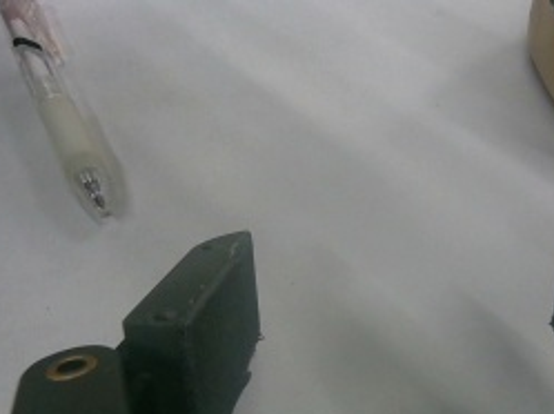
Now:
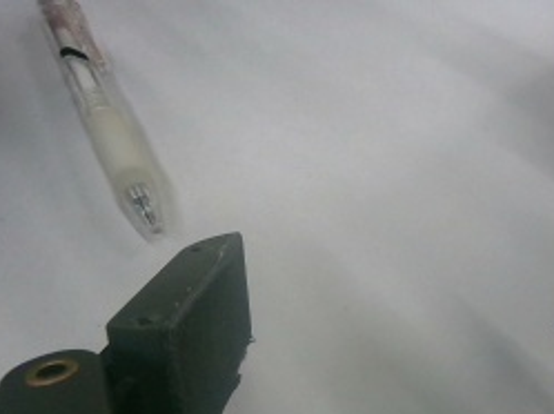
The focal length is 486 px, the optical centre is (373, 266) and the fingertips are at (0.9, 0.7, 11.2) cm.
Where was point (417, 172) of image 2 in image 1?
[370, 150]
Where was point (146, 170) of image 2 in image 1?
[97, 155]
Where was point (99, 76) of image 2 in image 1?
[52, 65]
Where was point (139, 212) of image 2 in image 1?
[88, 196]
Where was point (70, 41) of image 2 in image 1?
[24, 31]
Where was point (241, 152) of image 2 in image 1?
[193, 135]
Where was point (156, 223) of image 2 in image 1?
[106, 207]
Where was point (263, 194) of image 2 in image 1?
[215, 176]
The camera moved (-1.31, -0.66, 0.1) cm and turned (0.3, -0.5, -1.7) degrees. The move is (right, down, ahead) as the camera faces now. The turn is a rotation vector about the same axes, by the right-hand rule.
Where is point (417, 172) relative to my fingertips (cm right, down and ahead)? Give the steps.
Same point in image 1: (370, 150)
Lens distortion: small
Corrected for the turn = (370, 150) rotated by (-0.3, 0.5, 1.7) degrees = (378, 153)
Parallax in x = 378 - 417 = -39 px
Pixels from centre = 378 - 373 = 5 px
Depth = (focal length * move right - pixels from centre * move ahead) / parallax = (486 * (-1.31) - 5 * 0.1) / (-39) = (-636.66 - 0.5) / (-39) = -637.16 / (-39) = 16.3 cm
Right of the camera = (x - centre x) * depth / focal length = (417 - 373) * 16.3 / 486 = 1.5 cm
Down from the camera = (y - centre y) * depth / focal length = (172 - 266) * 16.3 / 486 = -3.2 cm
From the fingertips = (right, down, depth) - fingertips = (1.5, -3.2, 16.3) - (0.9, 0.7, 11.2) = (0.6, -3.9, 5.1) cm
If I closed now, would that point be between the fingertips? no
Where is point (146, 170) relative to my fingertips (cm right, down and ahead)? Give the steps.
Same point in image 1: (97, 155)
Lens distortion: small
Corrected for the turn = (97, 155) rotated by (-0.3, 0.5, 1.7) degrees = (106, 150)
Parallax in x = 106 - 146 = -40 px
Pixels from centre = 106 - 373 = -267 px
Depth = (focal length * move right - pixels from centre * move ahead) / parallax = (486 * (-1.31) - (-267) * 0.1) / (-40) = (-636.66 - (-26.7)) / (-40) = -609.96 / (-40) = 15.2 cm
Right of the camera = (x - centre x) * depth / focal length = (146 - 373) * 15.2 / 486 = -7.1 cm
Down from the camera = (y - centre y) * depth / focal length = (170 - 266) * 15.2 / 486 = -3.0 cm
From the fingertips = (right, down, depth) - fingertips = (-7.1, -3.0, 15.2) - (0.9, 0.7, 11.2) = (-8.0, -3.7, 4.0) cm
If I closed now, would that point be between the fingertips? no
